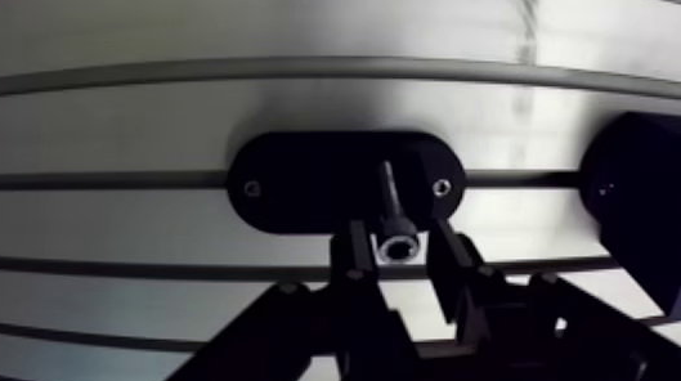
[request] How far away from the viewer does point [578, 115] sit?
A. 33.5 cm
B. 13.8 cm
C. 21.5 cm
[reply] C
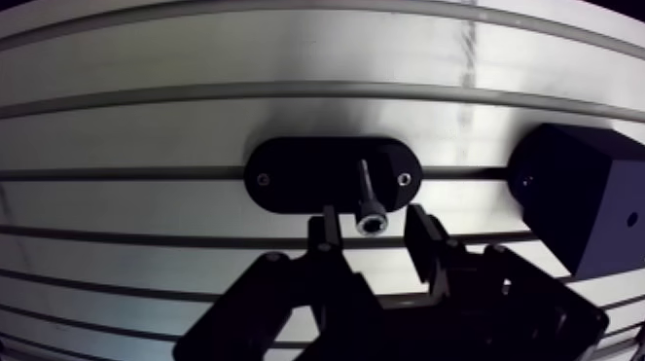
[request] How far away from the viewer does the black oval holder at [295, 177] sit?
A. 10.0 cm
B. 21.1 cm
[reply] B
